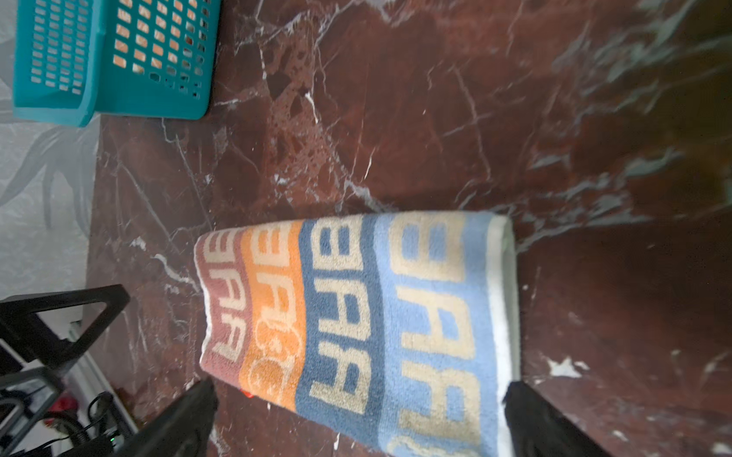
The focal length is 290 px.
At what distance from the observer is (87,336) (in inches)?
8.57

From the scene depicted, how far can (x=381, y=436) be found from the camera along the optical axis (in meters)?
0.163

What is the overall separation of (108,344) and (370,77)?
1.855ft

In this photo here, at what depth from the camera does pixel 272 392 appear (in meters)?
0.207

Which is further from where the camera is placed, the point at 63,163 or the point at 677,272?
the point at 63,163

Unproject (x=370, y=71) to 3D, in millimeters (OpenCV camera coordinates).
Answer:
(3, -101, 201)

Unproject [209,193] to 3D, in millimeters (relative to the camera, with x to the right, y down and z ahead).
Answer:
(-167, -35, 307)

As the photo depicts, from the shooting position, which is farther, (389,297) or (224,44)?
(224,44)

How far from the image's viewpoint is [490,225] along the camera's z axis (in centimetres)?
13.2

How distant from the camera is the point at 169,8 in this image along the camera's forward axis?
0.806 feet

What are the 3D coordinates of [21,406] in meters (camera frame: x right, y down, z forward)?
(-0.161, 0.078, 0.131)

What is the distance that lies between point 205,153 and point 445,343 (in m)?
0.297

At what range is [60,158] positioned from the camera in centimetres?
51.0

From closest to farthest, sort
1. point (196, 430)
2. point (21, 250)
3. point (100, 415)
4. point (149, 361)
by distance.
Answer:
1. point (196, 430)
2. point (149, 361)
3. point (100, 415)
4. point (21, 250)

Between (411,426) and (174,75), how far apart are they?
32.3 cm

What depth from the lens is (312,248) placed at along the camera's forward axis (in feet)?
0.641

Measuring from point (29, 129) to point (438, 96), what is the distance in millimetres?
685

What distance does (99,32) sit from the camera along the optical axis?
0.644 ft

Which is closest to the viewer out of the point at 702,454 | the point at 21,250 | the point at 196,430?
the point at 196,430

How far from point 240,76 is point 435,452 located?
1.041 feet

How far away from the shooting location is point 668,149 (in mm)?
124

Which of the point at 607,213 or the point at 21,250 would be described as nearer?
the point at 607,213

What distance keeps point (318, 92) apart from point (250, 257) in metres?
0.132
